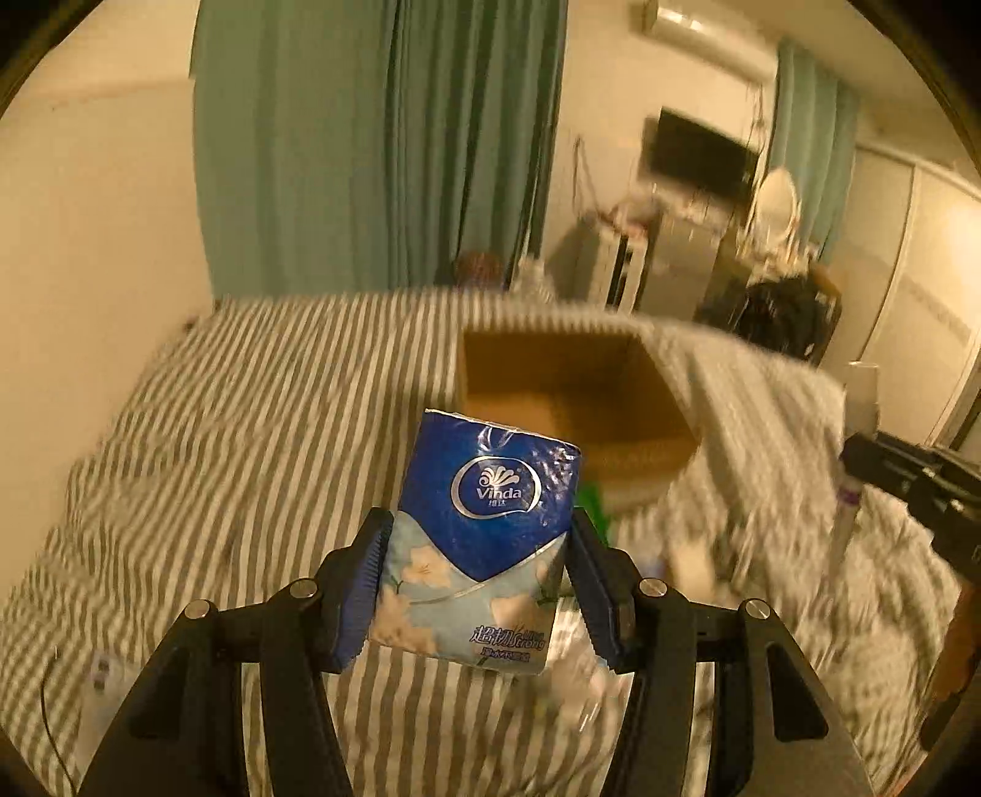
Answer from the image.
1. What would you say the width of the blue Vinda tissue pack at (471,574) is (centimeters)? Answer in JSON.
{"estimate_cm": 4.7}
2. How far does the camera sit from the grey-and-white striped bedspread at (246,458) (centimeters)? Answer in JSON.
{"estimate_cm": 36.6}
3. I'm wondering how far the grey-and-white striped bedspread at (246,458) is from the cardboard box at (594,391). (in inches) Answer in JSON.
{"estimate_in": 17.2}
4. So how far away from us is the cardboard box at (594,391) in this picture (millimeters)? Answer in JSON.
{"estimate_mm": 484}
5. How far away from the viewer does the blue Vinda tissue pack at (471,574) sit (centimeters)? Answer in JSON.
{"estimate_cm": 9.3}
